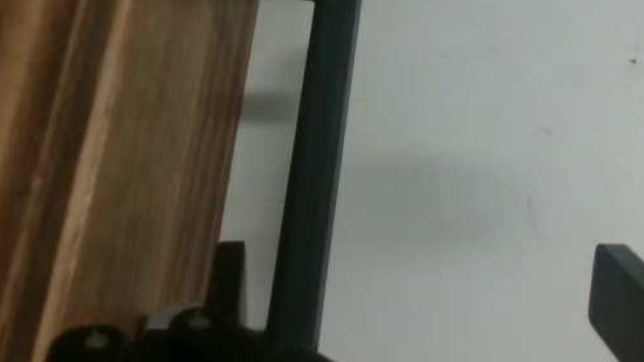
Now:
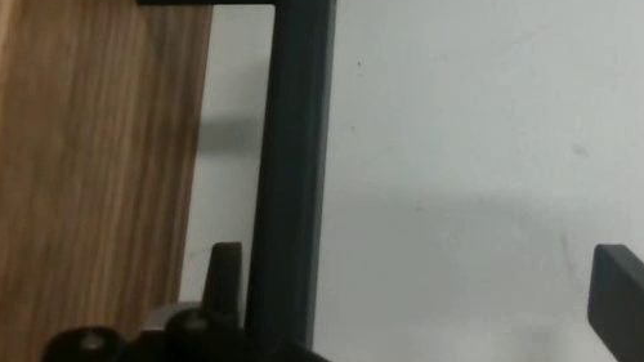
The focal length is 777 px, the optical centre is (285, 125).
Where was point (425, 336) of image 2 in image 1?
[414, 269]
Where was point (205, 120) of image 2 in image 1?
[247, 92]
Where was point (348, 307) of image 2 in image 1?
[355, 244]
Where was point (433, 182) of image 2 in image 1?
[429, 151]
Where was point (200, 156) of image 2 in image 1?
[242, 121]
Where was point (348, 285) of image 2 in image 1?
[356, 227]
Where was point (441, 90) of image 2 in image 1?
[440, 79]
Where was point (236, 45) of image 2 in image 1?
[276, 34]
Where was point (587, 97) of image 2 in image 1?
[556, 90]
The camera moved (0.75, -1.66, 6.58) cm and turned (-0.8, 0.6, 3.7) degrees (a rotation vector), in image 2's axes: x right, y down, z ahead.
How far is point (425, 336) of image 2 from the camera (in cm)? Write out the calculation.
Same point in image 1: (414, 269)
Lens distortion: small
With the camera's turn undone = (414, 269) rotated by (0.8, -0.6, -3.7) degrees = (414, 249)
Parallax in y = 249 - 336 = -87 px
Pixels from centre = 249 - 125 = 124 px
Depth = (focal length * move down - pixels from centre * move ahead) / parallax = (777 * (-1.66) - 124 * 6.58) / (-87) = (-1289.82 - 815.92) / (-87) = -2105.74 / (-87) = 24.2 cm
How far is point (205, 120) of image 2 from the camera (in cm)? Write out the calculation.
Same point in image 1: (247, 92)
Lens distortion: small
With the camera's turn undone = (247, 92) rotated by (0.8, -0.6, -3.7) degrees = (236, 84)
Parallax in y = 84 - 120 = -36 px
Pixels from centre = 84 - 125 = -41 px
Depth = (focal length * move down - pixels from centre * move ahead) / parallax = (777 * (-1.66) - (-41) * 6.58) / (-36) = (-1289.82 - (-269.78)) / (-36) = -1020.04 / (-36) = 28.3 cm
